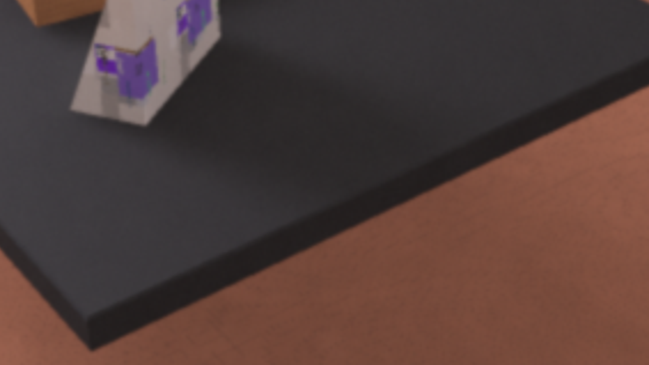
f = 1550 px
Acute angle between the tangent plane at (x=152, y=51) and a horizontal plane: 90 degrees
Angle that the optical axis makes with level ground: 37 degrees
